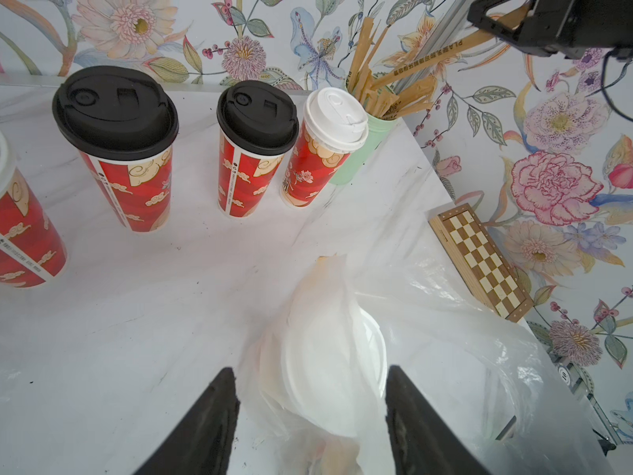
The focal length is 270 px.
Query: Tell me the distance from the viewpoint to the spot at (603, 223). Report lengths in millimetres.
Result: Around 506 millimetres.
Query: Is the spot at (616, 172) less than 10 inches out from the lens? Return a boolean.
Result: false
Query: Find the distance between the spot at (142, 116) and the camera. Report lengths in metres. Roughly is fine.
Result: Looks like 0.22 metres.
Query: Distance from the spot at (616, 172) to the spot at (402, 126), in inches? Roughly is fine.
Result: About 16 inches apart.
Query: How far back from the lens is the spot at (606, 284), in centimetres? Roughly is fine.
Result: It's 52 centimetres away.
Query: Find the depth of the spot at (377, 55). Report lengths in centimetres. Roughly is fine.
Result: 65 centimetres from the camera.
